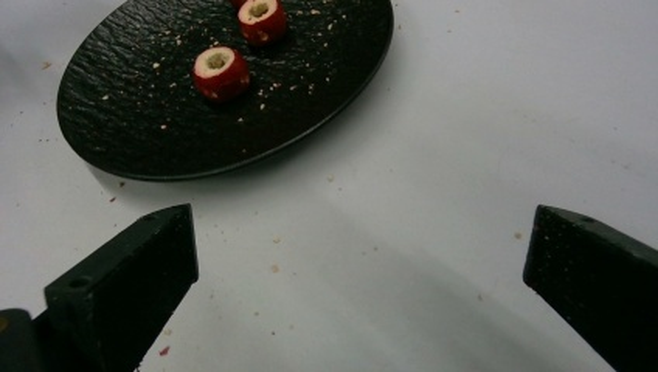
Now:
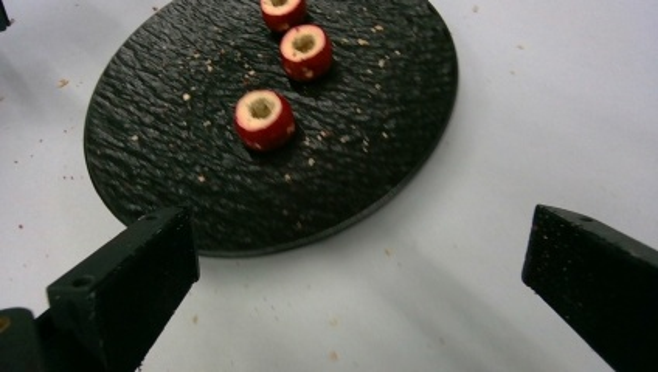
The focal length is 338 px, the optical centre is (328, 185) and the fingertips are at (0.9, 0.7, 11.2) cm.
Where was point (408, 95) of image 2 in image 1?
[351, 47]
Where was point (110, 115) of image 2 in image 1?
[84, 80]
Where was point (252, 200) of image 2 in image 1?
[206, 139]
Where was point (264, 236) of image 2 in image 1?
[213, 162]
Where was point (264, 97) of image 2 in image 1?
[220, 52]
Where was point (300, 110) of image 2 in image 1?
[256, 69]
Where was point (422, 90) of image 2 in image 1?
[363, 42]
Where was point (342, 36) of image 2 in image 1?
[297, 9]
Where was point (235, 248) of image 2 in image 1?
[185, 172]
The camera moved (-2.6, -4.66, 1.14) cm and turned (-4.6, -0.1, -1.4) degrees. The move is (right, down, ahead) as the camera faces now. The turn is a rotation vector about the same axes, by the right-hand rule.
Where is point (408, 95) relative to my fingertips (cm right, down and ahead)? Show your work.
Match in image 1: (351, 47)
Lens distortion: small
Without the rotation = (351, 47) rotated by (4.6, 0.1, 1.4) degrees = (356, 15)
Parallax in y = 15 - 95 = -80 px
Pixels from centre = 15 - 185 = -170 px
Depth = (focal length * move down - pixels from centre * move ahead) / parallax = (338 * (-4.66) - (-170) * 1.14) / (-80) = (-1575.08 - (-193.8)) / (-80) = -1381.28 / (-80) = 17.3 cm
Right of the camera = (x - centre x) * depth / focal length = (408 - 328) * 17.3 / 338 = 4.1 cm
Down from the camera = (y - centre y) * depth / focal length = (95 - 185) * 17.3 / 338 = -4.6 cm
From the fingertips = (right, down, depth) - fingertips = (4.1, -4.6, 17.3) - (0.9, 0.7, 11.2) = (3.2, -5.3, 6.1) cm
Between the fingers? no
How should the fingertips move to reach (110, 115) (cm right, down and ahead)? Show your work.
Match in image 1: (84, 80)
Lens distortion: small
Without the rotation = (84, 80) rotated by (4.6, 0.1, 1.4) degrees = (81, 43)
Parallax in y = 43 - 115 = -72 px
Pixels from centre = 43 - 185 = -142 px
Depth = (focal length * move down - pixels from centre * move ahead) / parallax = (338 * (-4.66) - (-142) * 1.14) / (-72) = (-1575.08 - (-161.88)) / (-72) = -1413.2 / (-72) = 19.6 cm
Right of the camera = (x - centre x) * depth / focal length = (110 - 328) * 19.6 / 338 = -12.6 cm
Down from the camera = (y - centre y) * depth / focal length = (115 - 185) * 19.6 / 338 = -4.1 cm
From the fingertips = (right, down, depth) - fingertips = (-12.6, -4.1, 19.6) - (0.9, 0.7, 11.2) = (-13.5, -4.8, 8.4) cm
Between the fingers? no
